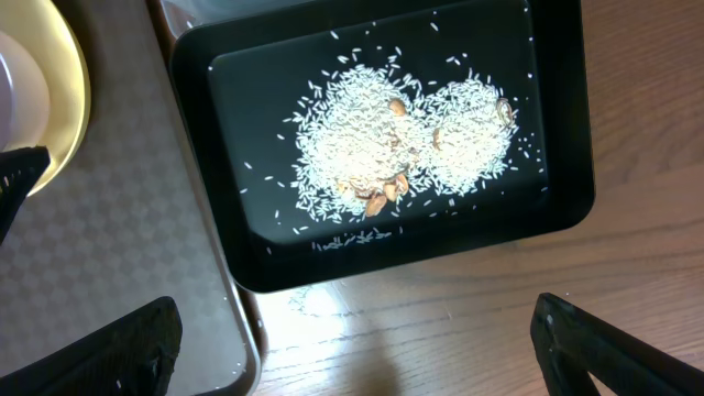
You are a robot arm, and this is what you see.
[INFO] the yellow plate at (x=33, y=22) position wrt fingertips: Left: 0.223 meters; up: 0.079 meters; forward: 0.203 meters.
[INFO] the black tray at (x=248, y=61) position wrt fingertips: Left: 0.077 meters; up: 0.053 meters; forward: 0.212 meters.
